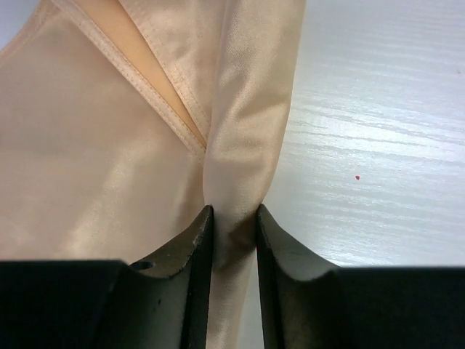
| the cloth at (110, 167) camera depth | 7 in |
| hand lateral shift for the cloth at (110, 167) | 3 in left |
